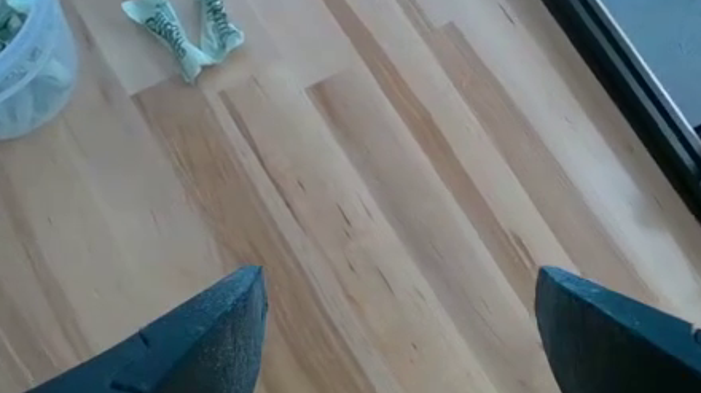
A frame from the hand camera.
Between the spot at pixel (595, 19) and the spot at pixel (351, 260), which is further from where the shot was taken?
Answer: spot at pixel (595, 19)
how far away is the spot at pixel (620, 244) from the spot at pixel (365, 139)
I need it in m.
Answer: 0.180
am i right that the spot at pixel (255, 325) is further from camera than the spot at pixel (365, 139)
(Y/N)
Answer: N
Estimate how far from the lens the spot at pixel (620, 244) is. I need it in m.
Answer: 0.332
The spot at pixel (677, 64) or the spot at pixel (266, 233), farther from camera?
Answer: spot at pixel (677, 64)
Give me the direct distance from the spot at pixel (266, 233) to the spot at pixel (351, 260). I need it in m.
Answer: 0.051
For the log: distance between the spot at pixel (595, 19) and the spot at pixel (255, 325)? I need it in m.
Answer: 0.346
